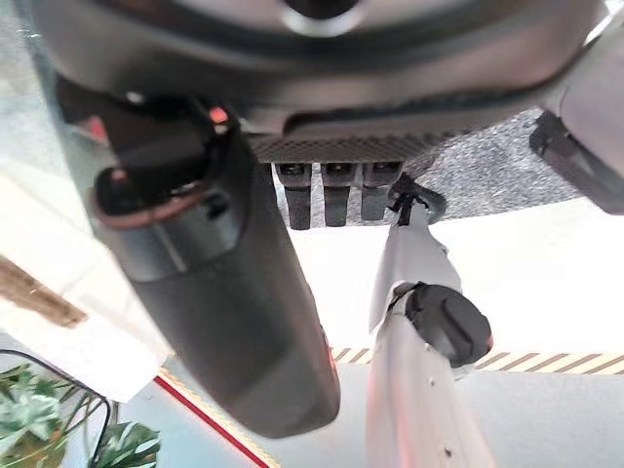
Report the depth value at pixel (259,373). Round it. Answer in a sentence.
The z-distance from the camera to pixel (259,373) is 0.08 m.
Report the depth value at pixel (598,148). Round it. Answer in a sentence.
The z-distance from the camera to pixel (598,148) is 0.23 m.
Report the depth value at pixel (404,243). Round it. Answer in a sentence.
The z-distance from the camera to pixel (404,243) is 0.45 m.
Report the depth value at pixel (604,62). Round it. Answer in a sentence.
The z-distance from the camera to pixel (604,62) is 0.21 m.
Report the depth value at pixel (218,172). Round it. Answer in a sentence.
The z-distance from the camera to pixel (218,172) is 0.06 m.
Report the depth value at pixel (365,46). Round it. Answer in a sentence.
The z-distance from the camera to pixel (365,46) is 0.05 m.
